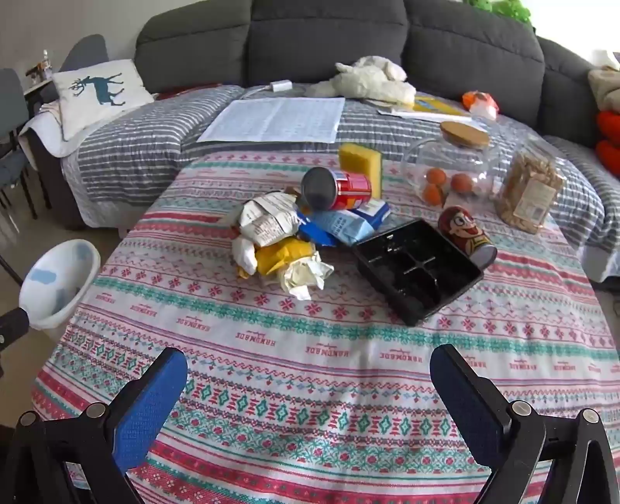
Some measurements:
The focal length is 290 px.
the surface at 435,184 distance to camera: 407 millimeters
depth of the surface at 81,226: 881 millimeters
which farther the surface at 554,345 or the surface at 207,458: the surface at 554,345
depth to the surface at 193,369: 246 millimeters
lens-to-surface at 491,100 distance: 692 millimeters
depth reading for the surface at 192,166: 528 millimeters
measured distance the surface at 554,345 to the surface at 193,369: 401 millimeters
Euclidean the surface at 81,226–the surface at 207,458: 1129 millimeters
